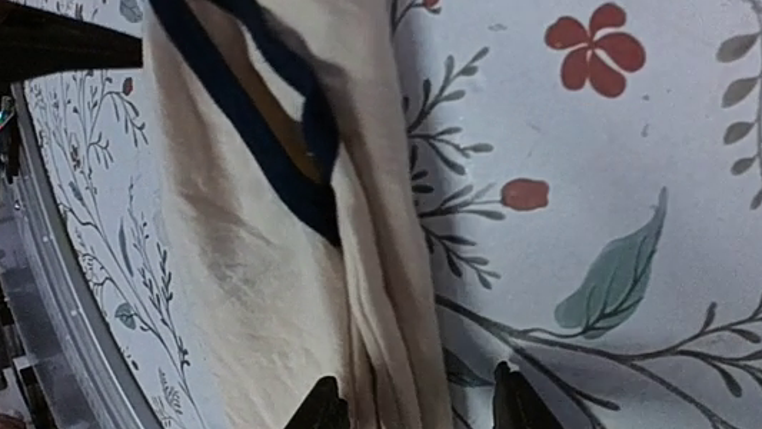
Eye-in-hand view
Measure the gap from the fingertips to the cloth near (299,249). approximately 4.4 centimetres
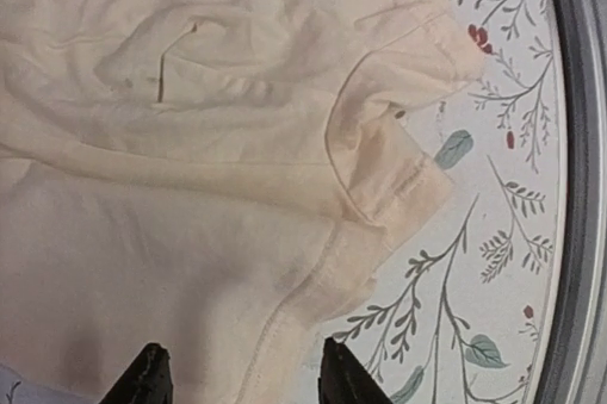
Measure the gap from the fingertips to the cloth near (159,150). approximately 8.2 centimetres
